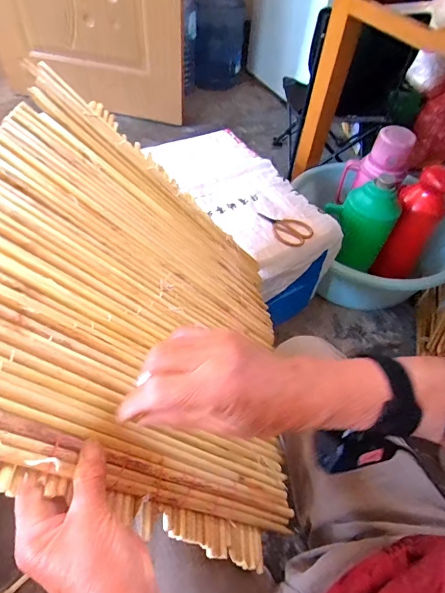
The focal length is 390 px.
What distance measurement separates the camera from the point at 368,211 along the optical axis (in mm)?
853

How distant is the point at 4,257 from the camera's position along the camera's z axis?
0.299 meters

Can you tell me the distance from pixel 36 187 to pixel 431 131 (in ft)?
4.392

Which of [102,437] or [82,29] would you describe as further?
[82,29]

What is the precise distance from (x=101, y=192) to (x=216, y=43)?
1397 millimetres

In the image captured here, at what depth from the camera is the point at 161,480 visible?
32.6 centimetres

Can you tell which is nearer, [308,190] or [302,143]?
[302,143]

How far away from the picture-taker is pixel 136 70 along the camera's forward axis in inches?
53.34

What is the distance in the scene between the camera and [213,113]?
1.510m

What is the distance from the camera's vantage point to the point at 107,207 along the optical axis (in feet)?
1.411

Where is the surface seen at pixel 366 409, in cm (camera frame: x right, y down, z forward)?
(10.6, 8.3, 28.5)

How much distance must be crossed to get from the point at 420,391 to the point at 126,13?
1.431 m

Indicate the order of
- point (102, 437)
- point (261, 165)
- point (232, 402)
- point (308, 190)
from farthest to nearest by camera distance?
point (308, 190) > point (261, 165) > point (102, 437) > point (232, 402)

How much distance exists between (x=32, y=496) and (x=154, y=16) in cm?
141.7

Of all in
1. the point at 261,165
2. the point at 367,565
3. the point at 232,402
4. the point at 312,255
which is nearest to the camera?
the point at 232,402

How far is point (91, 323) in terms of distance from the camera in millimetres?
338

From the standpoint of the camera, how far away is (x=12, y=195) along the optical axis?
0.332m

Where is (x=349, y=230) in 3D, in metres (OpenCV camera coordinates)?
(0.300, -0.156, 0.914)

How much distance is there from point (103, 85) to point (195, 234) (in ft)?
3.688

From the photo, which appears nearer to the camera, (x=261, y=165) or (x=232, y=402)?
(x=232, y=402)

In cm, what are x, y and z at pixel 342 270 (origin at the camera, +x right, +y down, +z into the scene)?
(26.9, -5.8, 87.1)

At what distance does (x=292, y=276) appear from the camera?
0.787 m

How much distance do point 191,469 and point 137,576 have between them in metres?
0.125
